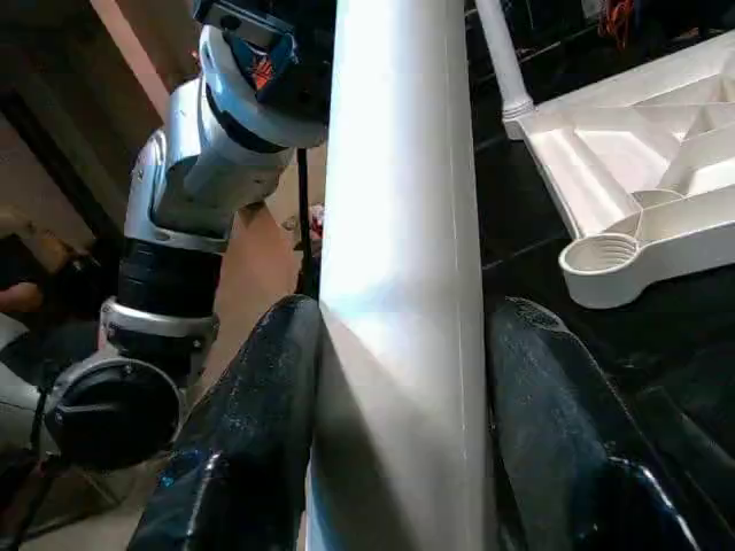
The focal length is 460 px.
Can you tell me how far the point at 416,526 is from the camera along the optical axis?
8.4 centimetres

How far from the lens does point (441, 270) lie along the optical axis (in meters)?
0.098

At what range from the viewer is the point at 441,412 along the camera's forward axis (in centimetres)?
8.9

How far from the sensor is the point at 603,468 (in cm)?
6.3

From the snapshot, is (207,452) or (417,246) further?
(417,246)

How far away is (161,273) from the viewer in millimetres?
326

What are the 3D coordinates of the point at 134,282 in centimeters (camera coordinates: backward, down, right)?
(-32.6, -0.1, -16.6)

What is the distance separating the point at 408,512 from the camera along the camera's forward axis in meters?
0.084

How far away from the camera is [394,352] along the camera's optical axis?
9.2cm

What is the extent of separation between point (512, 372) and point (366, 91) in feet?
0.254

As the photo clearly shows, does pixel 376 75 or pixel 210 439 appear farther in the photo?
pixel 376 75

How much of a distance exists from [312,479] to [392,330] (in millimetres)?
35

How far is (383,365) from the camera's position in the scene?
91 millimetres

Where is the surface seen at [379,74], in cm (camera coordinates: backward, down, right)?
(-11.5, -5.4, 0.4)

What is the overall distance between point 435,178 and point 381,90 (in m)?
0.028

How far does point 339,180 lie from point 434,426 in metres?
0.062

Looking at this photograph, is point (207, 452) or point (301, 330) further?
point (301, 330)

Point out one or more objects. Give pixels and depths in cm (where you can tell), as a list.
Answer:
- leg [396,264]: 9.7 cm
- open corner socket [604,253]
